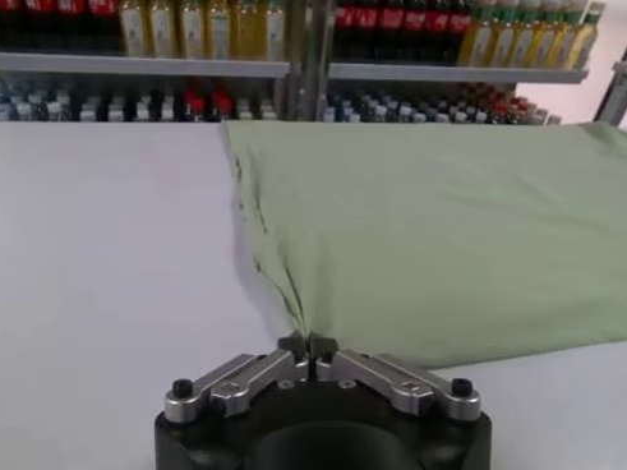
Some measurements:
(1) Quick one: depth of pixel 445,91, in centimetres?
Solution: Roughly 158.4 centimetres.
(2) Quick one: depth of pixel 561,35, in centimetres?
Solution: Roughly 132.7 centimetres.
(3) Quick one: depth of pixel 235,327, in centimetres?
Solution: Roughly 24.3 centimetres.
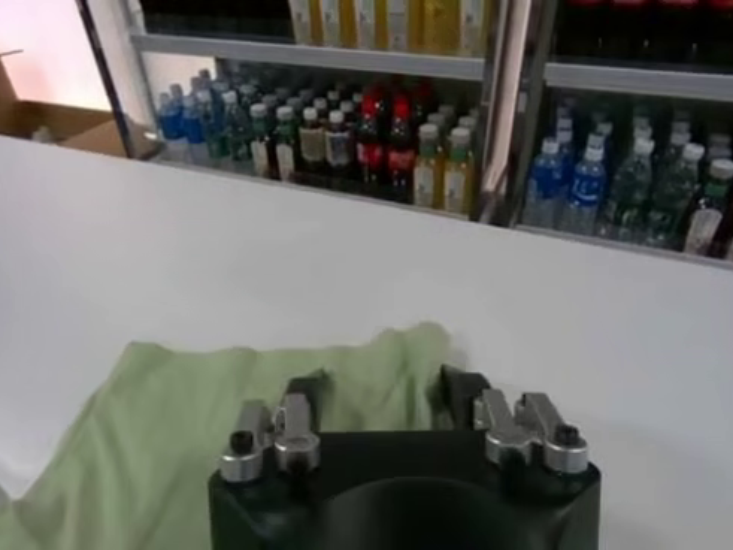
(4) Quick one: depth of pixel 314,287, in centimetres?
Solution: Roughly 29.2 centimetres.
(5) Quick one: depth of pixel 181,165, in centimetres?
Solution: Roughly 137.7 centimetres.
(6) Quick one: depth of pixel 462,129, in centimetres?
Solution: Roughly 102.8 centimetres.
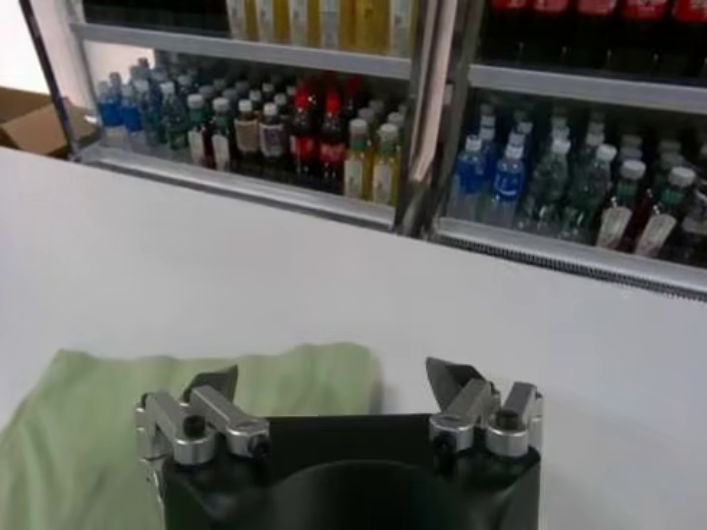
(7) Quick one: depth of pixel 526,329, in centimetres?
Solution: Roughly 27.7 centimetres.
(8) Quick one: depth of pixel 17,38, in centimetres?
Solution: Roughly 200.3 centimetres.
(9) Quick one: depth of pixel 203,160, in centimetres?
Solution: Roughly 124.5 centimetres.
